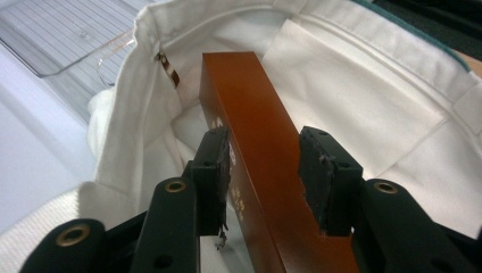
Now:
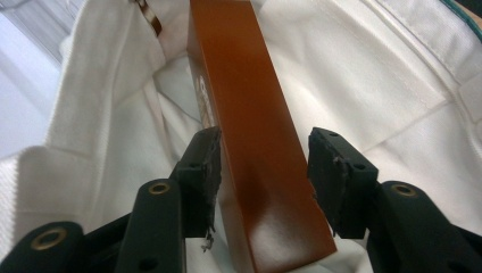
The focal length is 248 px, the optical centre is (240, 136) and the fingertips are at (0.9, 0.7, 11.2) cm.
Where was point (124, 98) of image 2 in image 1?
[148, 143]
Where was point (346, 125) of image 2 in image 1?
[356, 152]
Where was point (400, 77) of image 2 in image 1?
[398, 103]
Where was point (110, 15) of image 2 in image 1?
[141, 70]
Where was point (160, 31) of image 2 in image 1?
[178, 82]
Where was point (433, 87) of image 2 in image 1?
[430, 107]
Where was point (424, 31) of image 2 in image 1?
[410, 61]
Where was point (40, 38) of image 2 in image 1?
[68, 101]
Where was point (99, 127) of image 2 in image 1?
[134, 167]
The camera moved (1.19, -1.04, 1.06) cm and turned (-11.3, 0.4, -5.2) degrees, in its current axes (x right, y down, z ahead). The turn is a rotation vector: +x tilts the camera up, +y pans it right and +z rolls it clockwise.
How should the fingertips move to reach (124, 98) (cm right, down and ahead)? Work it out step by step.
Same point in image 1: (148, 143)
Lens distortion: small
Without the rotation = (148, 143) rotated by (11.3, -0.4, 5.2) degrees = (146, 85)
Shift in x = 146 - 124 = 22 px
Pixels from centre = 146 - 240 = -94 px
Depth = (focal length · move right - pixels from centre · move ahead) / shift = (248 · 1.19 - (-94) · 1.06) / 22 = (295.12 - (-99.64)) / 22 = 394.76 / 22 = 17.9 cm
Right of the camera = (x - centre x) · depth / focal length = (124 - 240) · 17.9 / 248 = -8.4 cm
Down from the camera = (y - centre y) · depth / focal length = (98 - 136) · 17.9 / 248 = -2.7 cm
Offset = (right, down, depth) - fingertips = (-8.4, -2.7, 17.9) - (0.9, 0.7, 11.2) = (-9.3, -3.4, 6.7) cm
Between the fingers? no
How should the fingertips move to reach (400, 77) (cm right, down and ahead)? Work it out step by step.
Same point in image 1: (398, 103)
Lens distortion: small
Without the rotation = (398, 103) rotated by (11.3, -0.4, 5.2) degrees = (407, 67)
Shift in y = 67 - 77 = -10 px
Pixels from centre = 67 - 136 = -69 px
Depth = (focal length · move down - pixels from centre · move ahead) / shift = (248 · (-1.04) - (-69) · 1.06) / (-10) = (-257.92 - (-73.14)) / (-10) = -184.78 / (-10) = 18.5 cm
Right of the camera ≈ 12.1 cm
Down from the camera ≈ -4.4 cm
Offset = (right, down, depth) - fingertips = (12.1, -4.4, 18.5) - (0.9, 0.7, 11.2) = (11.2, -5.1, 7.3) cm
Between the fingers? no
